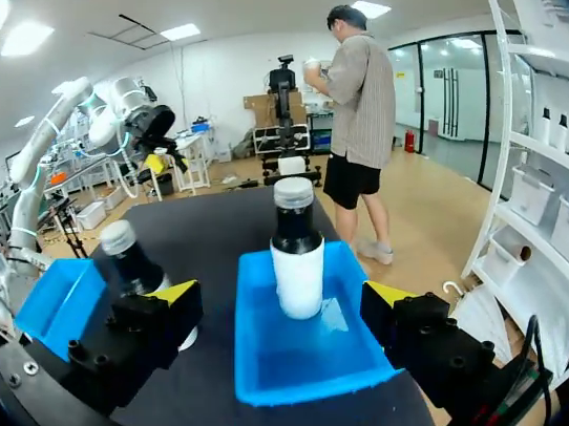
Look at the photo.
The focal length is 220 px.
Ignore everything else; how wide is the cap at pixel (293, 192)? 39 mm.
